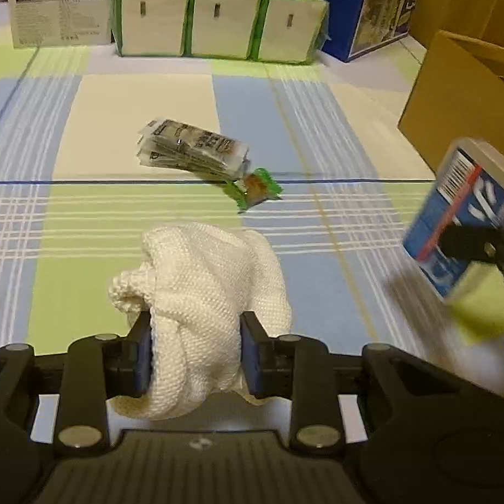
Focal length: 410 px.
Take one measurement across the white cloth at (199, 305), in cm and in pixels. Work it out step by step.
Physical span ≈ 6.7 cm
Edge pixels: (196, 222), (204, 399)
Span in the image = sqrt((204 - 196)^2 + (399 - 222)^2) = 177 px
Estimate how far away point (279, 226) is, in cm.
30.9
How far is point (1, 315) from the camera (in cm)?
23.2
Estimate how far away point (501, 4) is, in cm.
66.4
